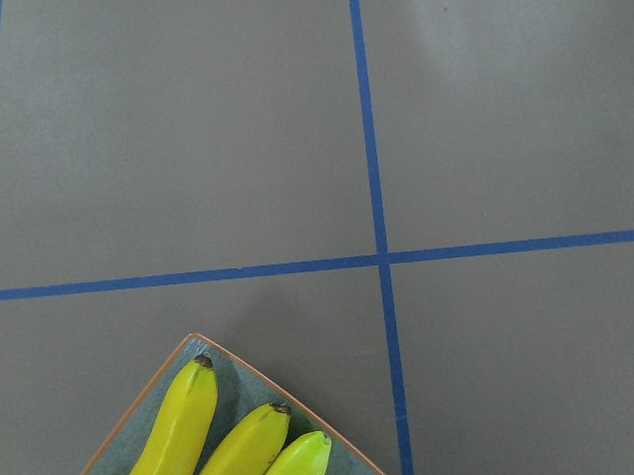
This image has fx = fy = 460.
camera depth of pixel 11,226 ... 47 cm
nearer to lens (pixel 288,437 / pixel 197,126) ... pixel 288,437
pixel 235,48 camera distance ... 48 cm
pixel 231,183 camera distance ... 45 cm
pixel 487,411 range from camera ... 39 cm
